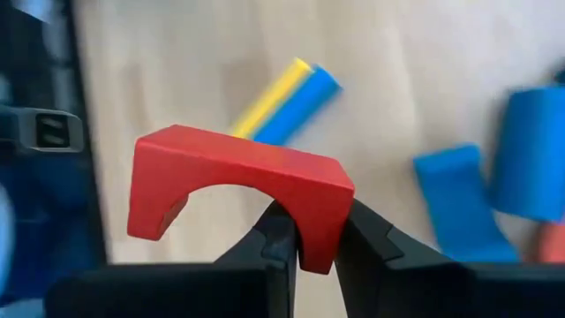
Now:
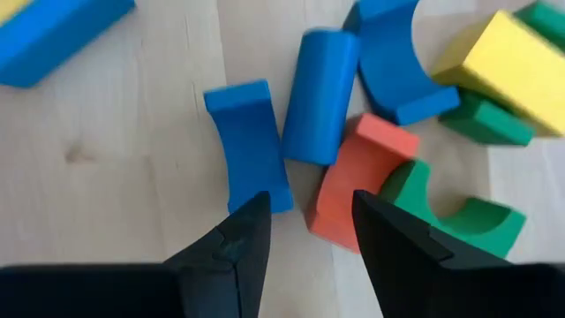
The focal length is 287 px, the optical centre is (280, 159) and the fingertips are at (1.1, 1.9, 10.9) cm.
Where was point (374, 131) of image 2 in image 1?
out of view
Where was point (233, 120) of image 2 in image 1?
[441, 179]
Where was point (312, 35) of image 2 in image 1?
[521, 95]
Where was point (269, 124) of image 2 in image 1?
[479, 181]
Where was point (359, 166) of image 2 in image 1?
out of view
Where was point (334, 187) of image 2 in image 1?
[560, 243]
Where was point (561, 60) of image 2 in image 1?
out of view
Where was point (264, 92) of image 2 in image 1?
[474, 154]
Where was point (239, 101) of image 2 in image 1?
[449, 163]
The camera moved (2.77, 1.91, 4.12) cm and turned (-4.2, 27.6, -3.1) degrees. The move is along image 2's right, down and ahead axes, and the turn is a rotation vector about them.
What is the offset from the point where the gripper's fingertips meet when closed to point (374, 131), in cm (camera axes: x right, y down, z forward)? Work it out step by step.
Match in image 1: out of view, so can't triangulate
Depth by eye: about 12.9 cm
Right of the camera = (x - centre x) * depth / focal length = (374 - 280) * 12.9 / 287 = 4.2 cm
Down from the camera = (y - centre y) * depth / focal length = (131 - 159) * 12.9 / 287 = -1.3 cm
From the fingertips = (right, down, depth) - fingertips = (4.2, -1.3, 12.9) - (1.1, 1.9, 10.9) = (3.1, -3.2, 2.0) cm
Is that point where the fingertips would close? no
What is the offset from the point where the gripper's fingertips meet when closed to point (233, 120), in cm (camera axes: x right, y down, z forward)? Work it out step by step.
Match in image 1: (441, 179)
Lens distortion: small
Corrected for the turn = (441, 179) rotated by (4.2, -27.6, 3.1) degrees = (288, 160)
Disparity in x = 288 - 233 = 55 px
Pixels from centre = 288 - 280 = 8 px
Depth = (focal length * move right - pixels from centre * move ahead) / disparity = (287 * 2.77 - 8 * 4.12) / 55 = (794.99 - 32.96) / 55 = 762.03 / 55 = 13.9 cm
Right of the camera = (x - centre x) * depth / focal length = (233 - 280) * 13.9 / 287 = -2.3 cm
Down from the camera = (y - centre y) * depth / focal length = (120 - 159) * 13.9 / 287 = -1.9 cm
From the fingertips = (right, down, depth) - fingertips = (-2.3, -1.9, 13.9) - (1.1, 1.9, 10.9) = (-3.4, -3.8, 3.0) cm
Is that point where the fingertips would close? no
